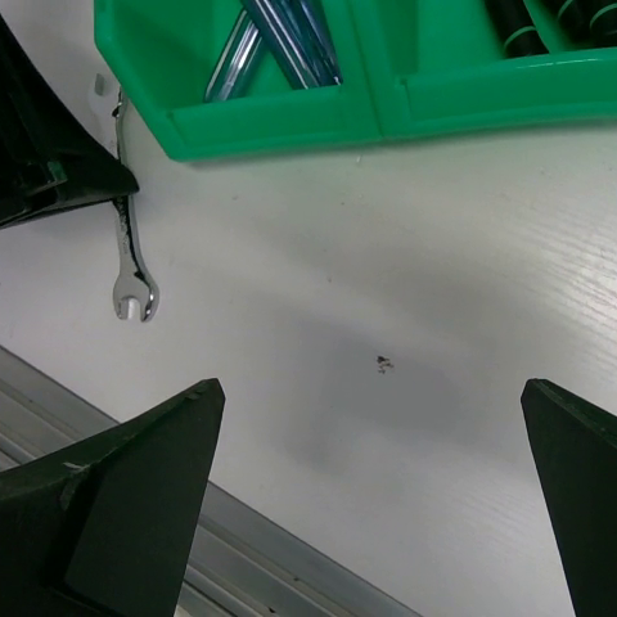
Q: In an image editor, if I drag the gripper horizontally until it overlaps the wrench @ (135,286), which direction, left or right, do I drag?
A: left
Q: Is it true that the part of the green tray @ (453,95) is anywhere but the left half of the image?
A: yes
